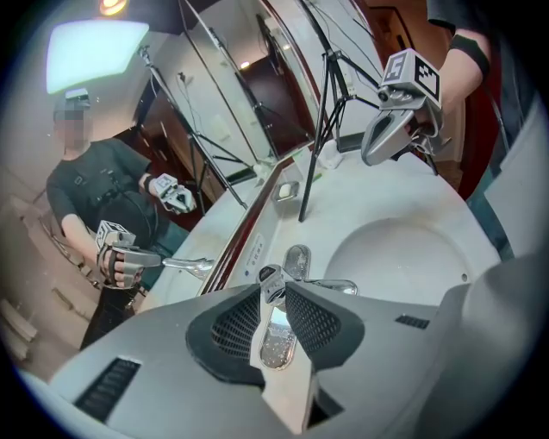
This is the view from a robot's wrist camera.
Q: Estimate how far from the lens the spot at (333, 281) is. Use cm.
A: I'd estimate 16.2 centimetres.
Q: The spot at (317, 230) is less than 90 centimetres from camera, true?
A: Yes.
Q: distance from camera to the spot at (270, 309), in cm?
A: Depth: 24.2 centimetres.
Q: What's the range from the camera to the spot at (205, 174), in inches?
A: That's 24.6 inches.
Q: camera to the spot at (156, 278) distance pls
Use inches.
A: Roughly 19.4 inches.
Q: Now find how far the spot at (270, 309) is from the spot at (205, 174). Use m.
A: Straight line: 0.678 metres.
